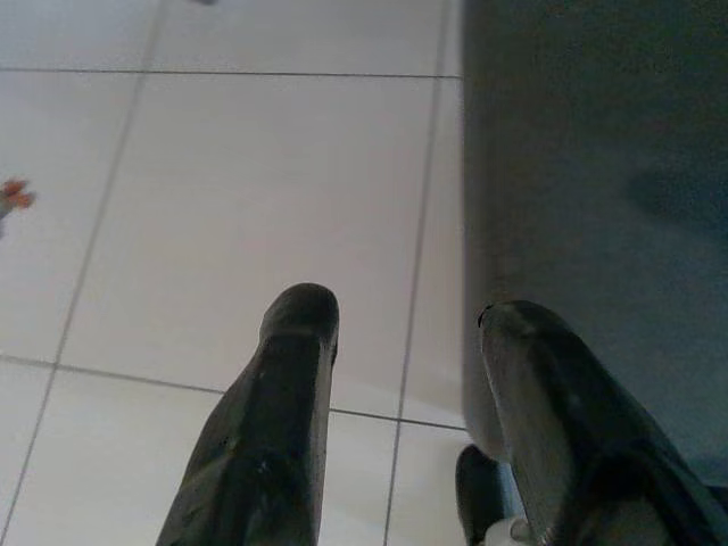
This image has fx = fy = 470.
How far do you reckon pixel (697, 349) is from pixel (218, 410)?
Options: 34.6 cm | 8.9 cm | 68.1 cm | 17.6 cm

34.6 cm

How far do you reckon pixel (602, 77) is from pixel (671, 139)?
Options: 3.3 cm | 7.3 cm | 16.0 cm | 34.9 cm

7.3 cm

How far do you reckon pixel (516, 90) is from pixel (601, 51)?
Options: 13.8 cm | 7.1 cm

7.1 cm

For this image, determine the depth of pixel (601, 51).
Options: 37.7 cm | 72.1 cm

37.7 cm

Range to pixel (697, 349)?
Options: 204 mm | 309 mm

309 mm

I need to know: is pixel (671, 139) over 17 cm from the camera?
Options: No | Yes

Yes

